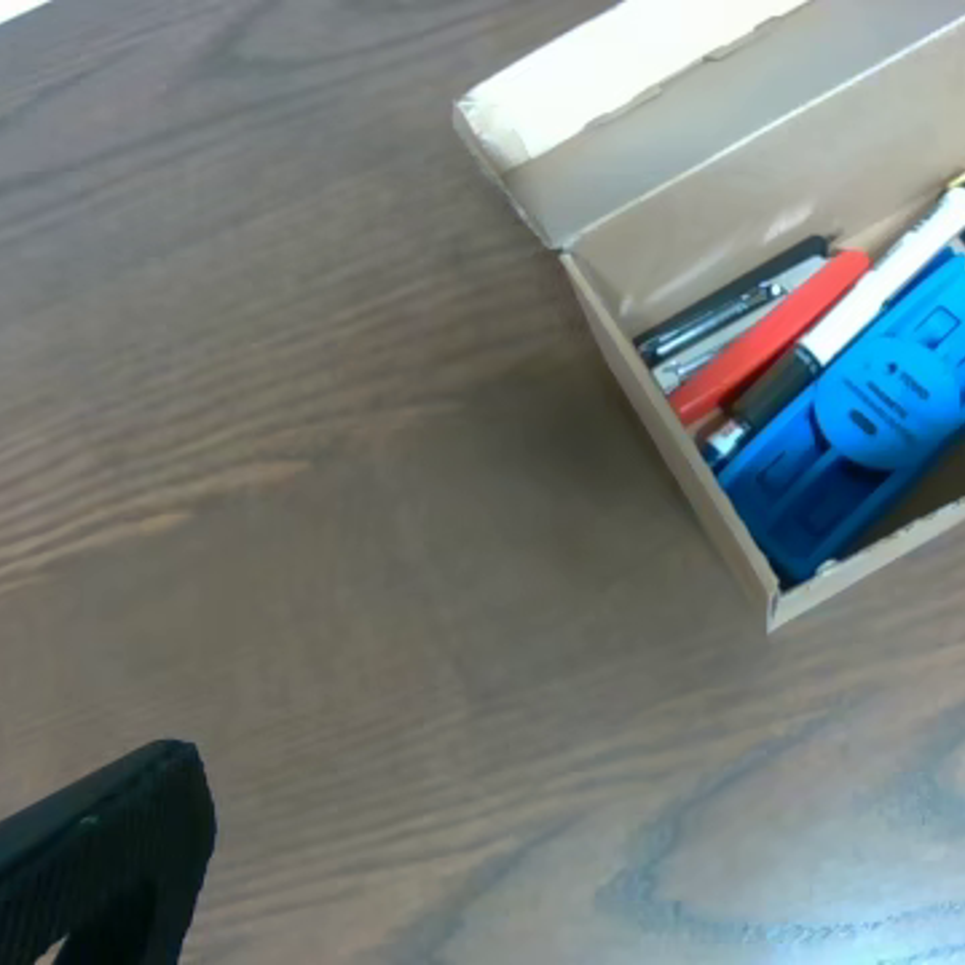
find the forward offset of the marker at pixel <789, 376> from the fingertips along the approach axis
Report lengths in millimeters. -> 264 mm
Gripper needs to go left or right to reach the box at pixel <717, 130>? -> right
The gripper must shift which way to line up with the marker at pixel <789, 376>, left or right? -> right
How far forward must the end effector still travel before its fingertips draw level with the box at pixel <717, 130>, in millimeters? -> 240 mm
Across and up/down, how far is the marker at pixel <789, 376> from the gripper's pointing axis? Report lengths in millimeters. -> right 75 mm, down 44 mm
